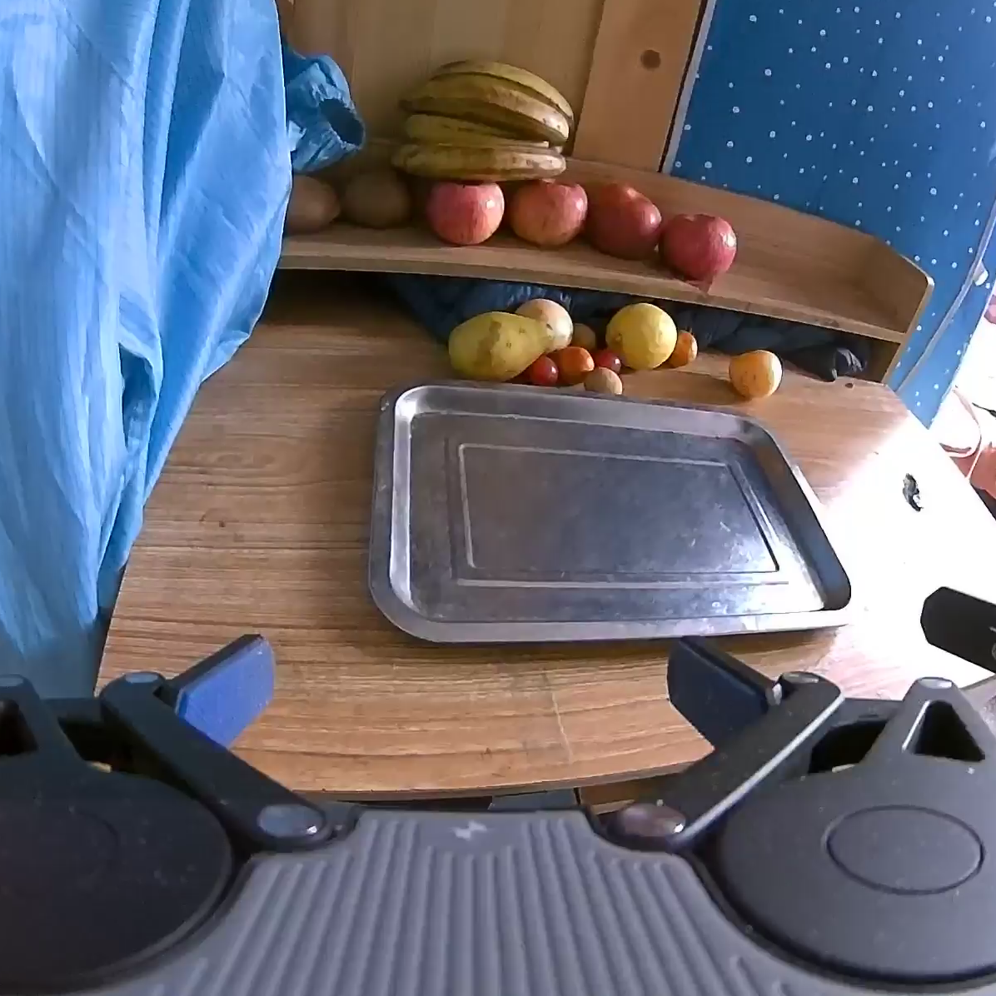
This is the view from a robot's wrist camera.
In real life, the yellow-green pear is about 7.3 cm long.
The camera is separated from the blue dotted panel by 40.1 cm.
Between the lemon and the blue cloth, the lens is nearest to the blue cloth.
The true width of the yellow-green pear is 4.9 cm.
